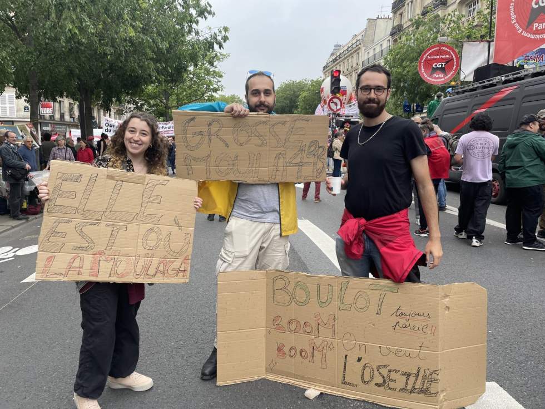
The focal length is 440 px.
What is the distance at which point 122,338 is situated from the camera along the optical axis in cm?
265

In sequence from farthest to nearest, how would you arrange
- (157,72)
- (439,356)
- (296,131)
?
(157,72) → (296,131) → (439,356)

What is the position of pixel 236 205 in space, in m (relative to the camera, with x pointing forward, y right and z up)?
(2.89, -0.24, 0.00)

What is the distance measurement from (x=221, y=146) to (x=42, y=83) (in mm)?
16535

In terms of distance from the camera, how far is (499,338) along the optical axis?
3.38 m

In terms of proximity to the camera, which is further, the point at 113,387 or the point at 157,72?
the point at 157,72

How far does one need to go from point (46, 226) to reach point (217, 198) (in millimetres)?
1035

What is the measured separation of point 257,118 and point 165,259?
3.36 feet

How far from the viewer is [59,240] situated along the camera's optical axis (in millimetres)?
2355

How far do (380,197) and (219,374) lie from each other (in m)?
1.46

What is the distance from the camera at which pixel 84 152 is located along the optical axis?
1417 centimetres

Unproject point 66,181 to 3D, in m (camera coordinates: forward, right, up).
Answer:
(2.37, -1.12, 0.13)

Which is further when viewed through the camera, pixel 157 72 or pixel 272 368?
pixel 157 72

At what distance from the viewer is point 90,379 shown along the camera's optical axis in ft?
7.89

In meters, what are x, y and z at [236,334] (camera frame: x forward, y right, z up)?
(2.66, -0.22, -0.79)

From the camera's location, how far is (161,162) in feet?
9.00

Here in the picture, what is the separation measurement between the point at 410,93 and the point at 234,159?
27.2m

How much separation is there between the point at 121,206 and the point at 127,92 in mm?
17378

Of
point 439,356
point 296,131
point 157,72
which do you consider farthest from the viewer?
point 157,72

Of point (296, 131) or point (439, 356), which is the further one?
point (296, 131)

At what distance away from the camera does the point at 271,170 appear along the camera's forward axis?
2.79 metres

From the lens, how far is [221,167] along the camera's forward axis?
2.79 meters

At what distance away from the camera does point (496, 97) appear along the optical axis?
10.2 meters
